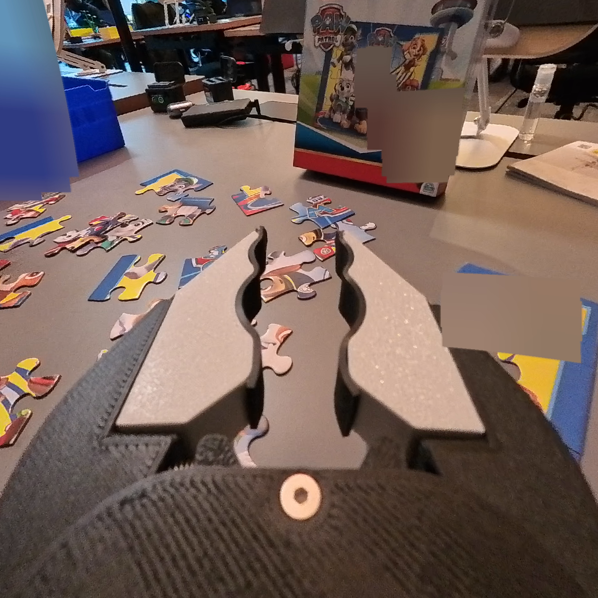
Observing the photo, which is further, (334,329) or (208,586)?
(334,329)

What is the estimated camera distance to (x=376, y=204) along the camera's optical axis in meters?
0.349

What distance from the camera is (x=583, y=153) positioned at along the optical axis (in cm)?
37.5

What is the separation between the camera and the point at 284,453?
0.593 feet

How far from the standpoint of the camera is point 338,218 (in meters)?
0.336

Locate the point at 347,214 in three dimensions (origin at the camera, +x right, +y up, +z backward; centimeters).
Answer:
(5.0, 8.8, -33.7)

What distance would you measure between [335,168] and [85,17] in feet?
17.003

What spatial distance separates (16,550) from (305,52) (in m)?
0.427

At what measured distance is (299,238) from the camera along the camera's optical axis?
1.032ft

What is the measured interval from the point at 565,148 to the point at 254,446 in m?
0.478

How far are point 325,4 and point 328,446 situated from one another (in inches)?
15.64

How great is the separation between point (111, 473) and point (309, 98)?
1.317 ft

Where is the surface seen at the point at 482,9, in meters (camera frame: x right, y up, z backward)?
(0.149, 0.234, -0.247)

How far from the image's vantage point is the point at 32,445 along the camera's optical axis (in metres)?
0.064

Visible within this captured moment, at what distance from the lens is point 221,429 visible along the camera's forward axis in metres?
0.072

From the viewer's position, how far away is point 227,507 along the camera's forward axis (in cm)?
5.2

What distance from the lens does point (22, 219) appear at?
1.323ft

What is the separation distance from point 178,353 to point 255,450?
0.401 feet

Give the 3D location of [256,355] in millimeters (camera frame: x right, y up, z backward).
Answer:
(-10, -12, -79)
